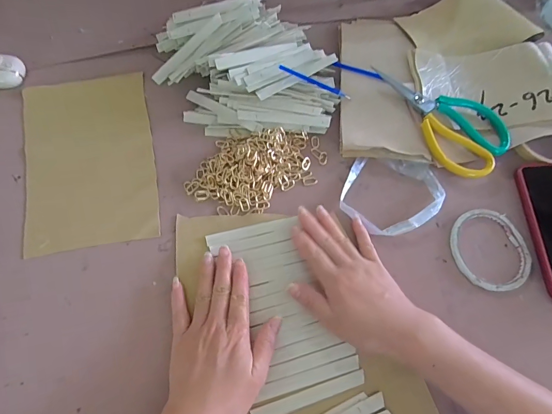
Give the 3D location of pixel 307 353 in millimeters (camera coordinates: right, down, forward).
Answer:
(32, 151, 361)

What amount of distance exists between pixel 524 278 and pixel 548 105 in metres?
0.226

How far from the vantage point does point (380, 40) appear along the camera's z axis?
496mm

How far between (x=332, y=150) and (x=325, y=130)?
2.9cm

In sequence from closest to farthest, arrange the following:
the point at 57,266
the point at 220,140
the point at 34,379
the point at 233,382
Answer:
the point at 233,382 → the point at 34,379 → the point at 57,266 → the point at 220,140

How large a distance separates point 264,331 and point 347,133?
0.256 metres

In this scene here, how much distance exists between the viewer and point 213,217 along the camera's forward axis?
0.406 m

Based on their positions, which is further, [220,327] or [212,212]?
[212,212]

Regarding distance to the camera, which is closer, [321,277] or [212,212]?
[321,277]

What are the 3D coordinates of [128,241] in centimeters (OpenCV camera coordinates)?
(-16.6, 3.9, 39.2)

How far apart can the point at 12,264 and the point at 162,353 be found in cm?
19.2

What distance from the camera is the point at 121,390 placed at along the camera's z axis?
33.6 cm

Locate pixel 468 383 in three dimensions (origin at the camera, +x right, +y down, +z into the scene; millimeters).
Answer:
(162, 148, 294)

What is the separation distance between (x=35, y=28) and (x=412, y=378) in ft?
2.098

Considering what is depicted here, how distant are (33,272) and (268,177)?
0.277 m

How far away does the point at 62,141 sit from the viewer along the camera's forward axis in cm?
43.6

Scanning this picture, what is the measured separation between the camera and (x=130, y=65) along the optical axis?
0.486 metres

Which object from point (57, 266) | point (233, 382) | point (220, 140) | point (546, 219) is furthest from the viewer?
point (546, 219)

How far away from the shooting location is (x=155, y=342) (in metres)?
0.354

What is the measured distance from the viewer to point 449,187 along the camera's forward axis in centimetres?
42.4

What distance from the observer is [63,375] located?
1.121ft

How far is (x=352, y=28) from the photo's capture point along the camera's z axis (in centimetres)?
51.1

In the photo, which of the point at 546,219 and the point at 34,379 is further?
the point at 546,219
